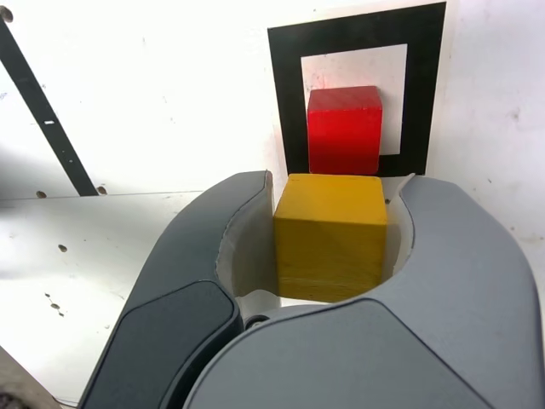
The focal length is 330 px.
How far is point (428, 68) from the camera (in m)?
0.196
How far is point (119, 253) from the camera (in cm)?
33.3
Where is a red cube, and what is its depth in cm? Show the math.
Location: (343, 115)
Endpoints: (307, 130), (380, 130)
Size in the image = 380 - 307 = 73 px
True size ≈ 3.9 cm
Distance from the camera = focal length · true size / size in the image = 330 · 3.9 / 73 = 17.6 cm
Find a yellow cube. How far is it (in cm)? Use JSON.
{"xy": [322, 259], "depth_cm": 11.8}
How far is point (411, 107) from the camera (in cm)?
21.0
